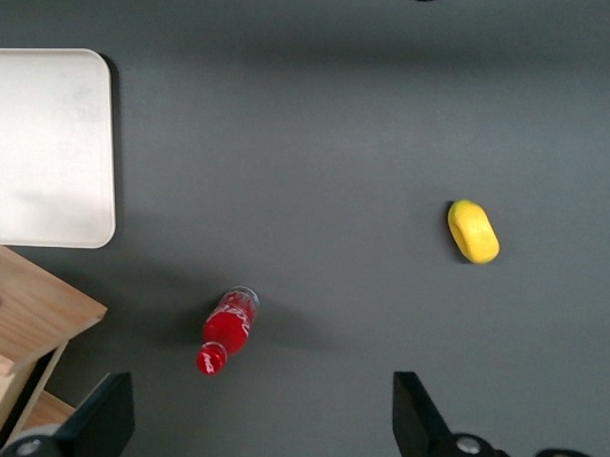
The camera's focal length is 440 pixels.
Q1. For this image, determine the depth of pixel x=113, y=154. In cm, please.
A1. Approximately 59.6 centimeters

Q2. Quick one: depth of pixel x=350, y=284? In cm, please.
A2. Approximately 61.8 centimeters

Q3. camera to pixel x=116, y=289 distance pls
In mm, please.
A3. Approximately 626 millimeters

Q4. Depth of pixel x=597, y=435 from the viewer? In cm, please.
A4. Approximately 64.5 centimeters

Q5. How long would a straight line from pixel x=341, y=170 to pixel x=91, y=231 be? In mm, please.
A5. Approximately 361 millimeters

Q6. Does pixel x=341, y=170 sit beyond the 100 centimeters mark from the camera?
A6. Nope

